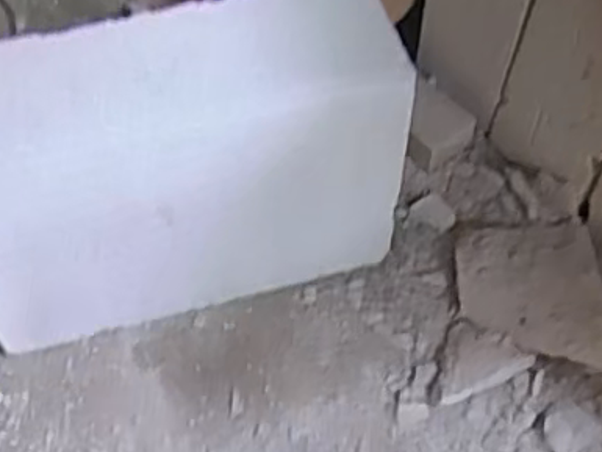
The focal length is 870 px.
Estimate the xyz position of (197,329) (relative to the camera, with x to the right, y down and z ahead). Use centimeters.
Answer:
(-7.5, 7.5, 63.5)

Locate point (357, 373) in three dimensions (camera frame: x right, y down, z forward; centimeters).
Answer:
(4.0, 10.4, 61.9)

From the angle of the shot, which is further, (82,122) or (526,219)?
(526,219)

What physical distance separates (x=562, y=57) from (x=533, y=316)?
18.0 centimetres

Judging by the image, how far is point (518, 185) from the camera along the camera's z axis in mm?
680

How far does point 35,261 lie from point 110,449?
0.480 feet

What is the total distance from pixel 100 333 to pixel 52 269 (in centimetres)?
10.5

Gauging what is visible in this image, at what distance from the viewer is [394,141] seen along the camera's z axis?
546 mm

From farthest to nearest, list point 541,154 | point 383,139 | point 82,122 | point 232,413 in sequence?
point 541,154 → point 232,413 → point 383,139 → point 82,122

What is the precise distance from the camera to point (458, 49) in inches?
27.83

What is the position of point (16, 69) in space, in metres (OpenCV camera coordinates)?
(-0.165, -0.091, 0.504)

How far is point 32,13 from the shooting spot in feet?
2.64

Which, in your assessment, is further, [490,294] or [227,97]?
[490,294]

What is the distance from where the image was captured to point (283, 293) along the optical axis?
0.65 m

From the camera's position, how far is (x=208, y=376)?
615 mm

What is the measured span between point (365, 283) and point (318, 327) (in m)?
0.05

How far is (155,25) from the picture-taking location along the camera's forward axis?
52.9cm

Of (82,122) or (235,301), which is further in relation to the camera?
(235,301)

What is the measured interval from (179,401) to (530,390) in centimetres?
24.5

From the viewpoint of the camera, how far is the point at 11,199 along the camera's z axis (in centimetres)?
49.0

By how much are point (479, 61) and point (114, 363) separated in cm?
36.0

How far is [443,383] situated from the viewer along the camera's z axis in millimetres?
599

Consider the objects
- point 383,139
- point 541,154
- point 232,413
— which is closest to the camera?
point 383,139
